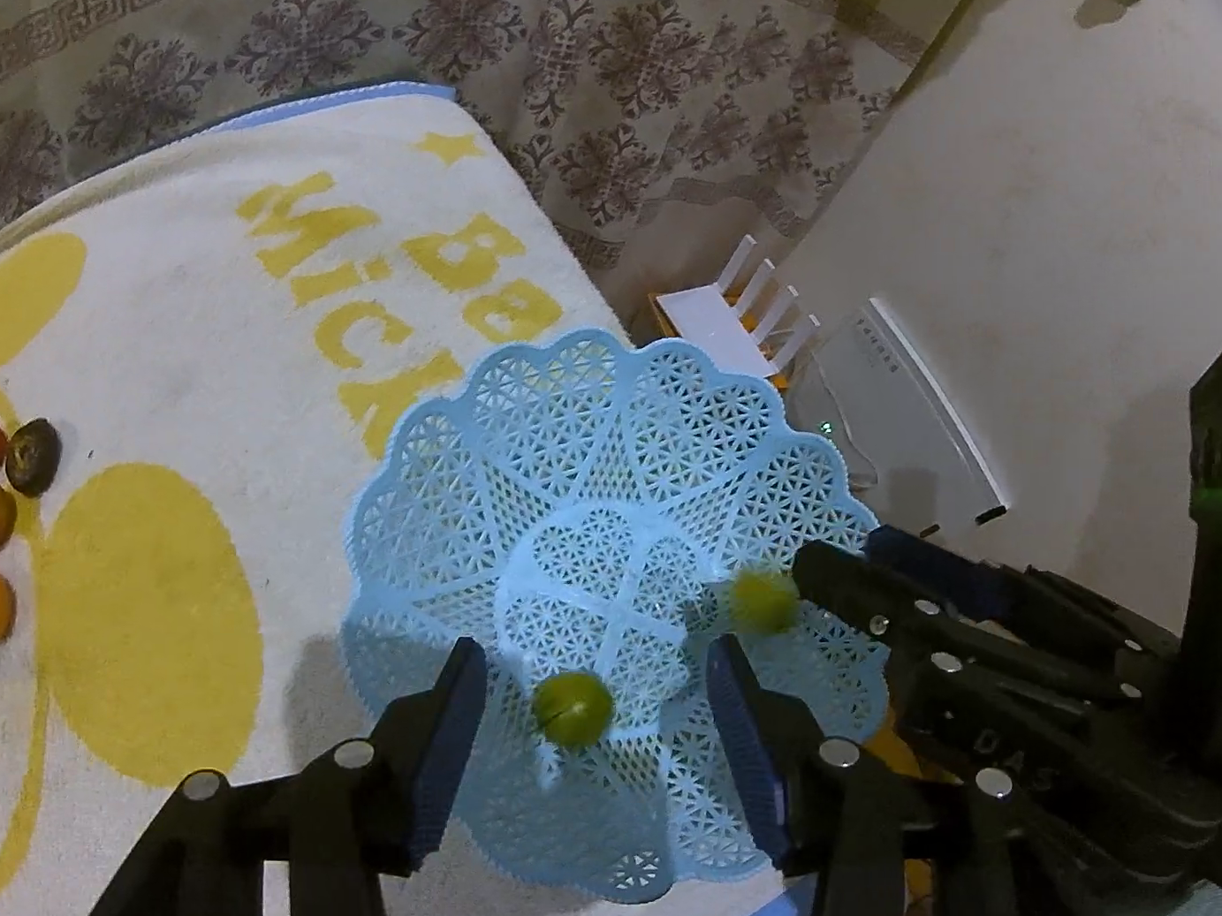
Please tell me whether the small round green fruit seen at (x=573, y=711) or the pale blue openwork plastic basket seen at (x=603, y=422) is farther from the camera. the pale blue openwork plastic basket
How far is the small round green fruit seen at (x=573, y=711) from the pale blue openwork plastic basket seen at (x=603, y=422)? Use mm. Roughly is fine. 124 mm
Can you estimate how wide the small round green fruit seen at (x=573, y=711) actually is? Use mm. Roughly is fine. 29 mm
